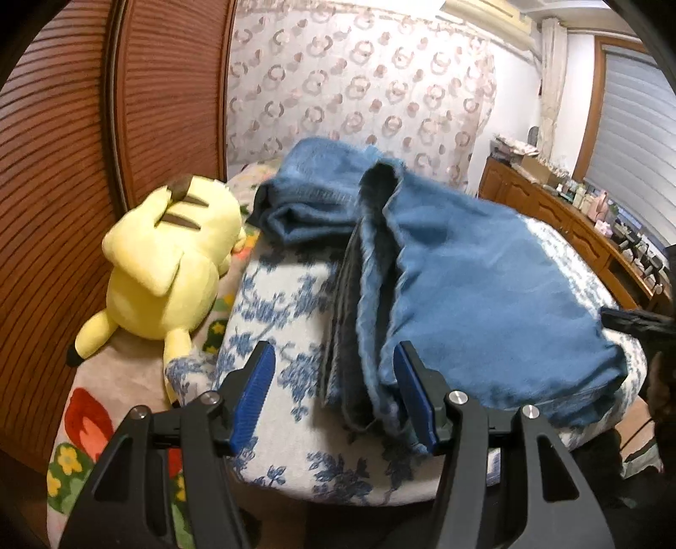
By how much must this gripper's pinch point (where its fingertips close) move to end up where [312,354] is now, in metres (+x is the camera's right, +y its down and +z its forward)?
(-0.017, 0.019, 0.053)

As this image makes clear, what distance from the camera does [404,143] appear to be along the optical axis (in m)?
1.897

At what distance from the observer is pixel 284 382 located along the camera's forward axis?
16.3 cm

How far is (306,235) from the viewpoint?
0.250 meters

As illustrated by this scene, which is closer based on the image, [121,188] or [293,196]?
[293,196]

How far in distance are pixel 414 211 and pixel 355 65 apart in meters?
2.014

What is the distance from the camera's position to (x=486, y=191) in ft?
6.654

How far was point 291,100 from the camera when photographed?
1656mm

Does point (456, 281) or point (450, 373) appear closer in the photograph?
point (450, 373)

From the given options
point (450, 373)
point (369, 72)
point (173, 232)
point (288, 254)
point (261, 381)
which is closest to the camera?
point (261, 381)

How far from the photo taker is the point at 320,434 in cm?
13.9

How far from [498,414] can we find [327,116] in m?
2.161

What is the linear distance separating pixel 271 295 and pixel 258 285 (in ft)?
0.058

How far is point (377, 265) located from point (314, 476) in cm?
13.5

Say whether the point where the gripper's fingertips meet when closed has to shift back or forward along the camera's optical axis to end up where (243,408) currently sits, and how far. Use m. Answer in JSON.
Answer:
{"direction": "back", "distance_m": 0.058}

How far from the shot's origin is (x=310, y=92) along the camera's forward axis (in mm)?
1620

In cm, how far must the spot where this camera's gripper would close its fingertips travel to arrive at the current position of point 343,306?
4.7

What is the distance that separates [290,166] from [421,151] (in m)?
1.976

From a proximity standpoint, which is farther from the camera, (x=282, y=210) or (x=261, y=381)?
(x=282, y=210)

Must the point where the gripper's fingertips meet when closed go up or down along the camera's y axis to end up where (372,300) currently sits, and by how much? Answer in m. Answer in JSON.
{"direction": "up", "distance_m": 0.023}

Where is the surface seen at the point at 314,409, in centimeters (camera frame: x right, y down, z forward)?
(-1.4, 8.2, 15.1)

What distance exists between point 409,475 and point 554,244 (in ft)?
1.911

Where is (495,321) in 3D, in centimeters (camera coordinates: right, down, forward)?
(13.8, 3.5, 19.3)

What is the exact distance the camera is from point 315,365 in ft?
0.581

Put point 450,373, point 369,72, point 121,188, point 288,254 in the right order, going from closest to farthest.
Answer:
point 450,373, point 288,254, point 121,188, point 369,72

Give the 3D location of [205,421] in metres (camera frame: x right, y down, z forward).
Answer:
(-0.038, 0.041, 0.061)

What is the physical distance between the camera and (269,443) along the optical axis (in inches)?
5.08
